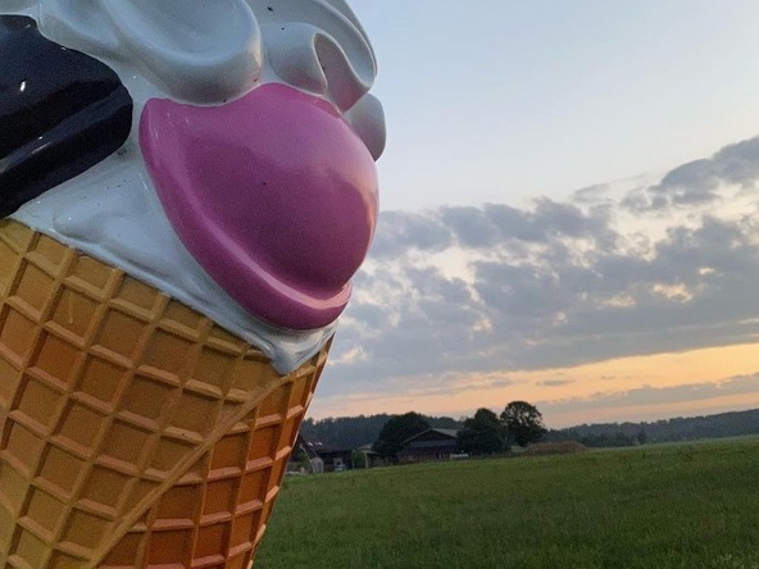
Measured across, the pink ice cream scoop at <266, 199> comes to 0.31 m.
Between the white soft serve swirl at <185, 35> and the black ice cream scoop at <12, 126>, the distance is 0.23 m.
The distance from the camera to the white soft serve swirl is 1.32 m.
